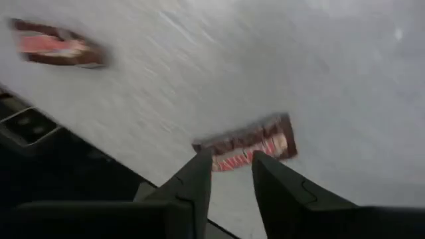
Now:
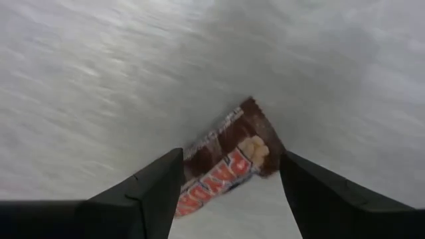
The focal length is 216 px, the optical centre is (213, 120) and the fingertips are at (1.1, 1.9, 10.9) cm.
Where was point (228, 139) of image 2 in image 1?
[268, 133]
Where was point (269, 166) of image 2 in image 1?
[291, 151]
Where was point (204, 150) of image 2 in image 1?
[254, 134]
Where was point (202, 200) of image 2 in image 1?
[239, 163]
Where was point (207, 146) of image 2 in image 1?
[255, 134]
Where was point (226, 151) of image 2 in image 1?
[266, 138]
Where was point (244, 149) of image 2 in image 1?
[274, 141]
